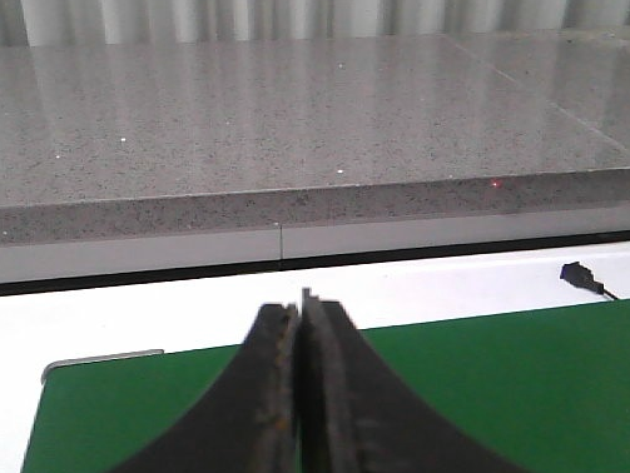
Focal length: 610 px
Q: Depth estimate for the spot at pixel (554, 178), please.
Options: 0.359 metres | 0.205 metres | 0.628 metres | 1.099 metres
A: 0.628 metres
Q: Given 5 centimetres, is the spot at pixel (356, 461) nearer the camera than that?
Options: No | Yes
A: No
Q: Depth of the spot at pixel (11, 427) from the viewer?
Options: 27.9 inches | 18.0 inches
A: 18.0 inches
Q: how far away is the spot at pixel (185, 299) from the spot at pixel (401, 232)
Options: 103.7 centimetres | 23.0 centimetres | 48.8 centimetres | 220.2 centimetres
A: 23.0 centimetres
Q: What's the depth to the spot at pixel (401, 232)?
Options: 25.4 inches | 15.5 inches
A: 25.4 inches
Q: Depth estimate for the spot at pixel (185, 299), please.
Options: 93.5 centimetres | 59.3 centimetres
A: 59.3 centimetres
